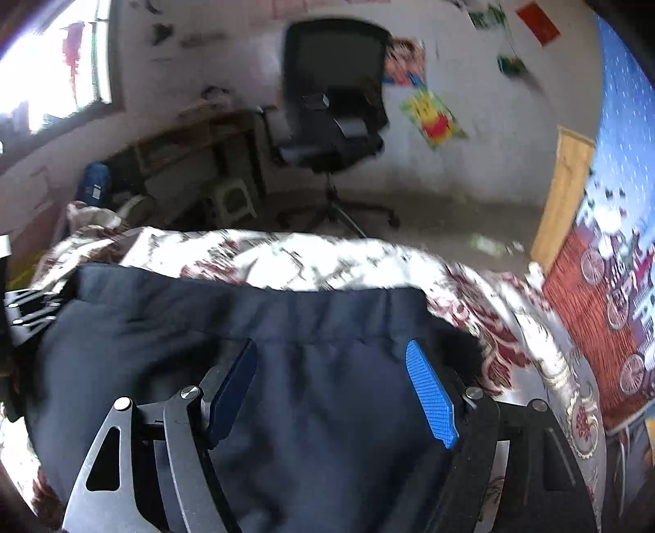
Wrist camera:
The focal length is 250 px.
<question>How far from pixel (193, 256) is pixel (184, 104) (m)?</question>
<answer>1.59 metres</answer>
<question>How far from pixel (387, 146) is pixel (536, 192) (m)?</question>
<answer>1.27 metres</answer>
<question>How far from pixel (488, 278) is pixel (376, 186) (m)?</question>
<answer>1.55 metres</answer>
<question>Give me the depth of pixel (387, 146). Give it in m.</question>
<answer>1.54 metres</answer>
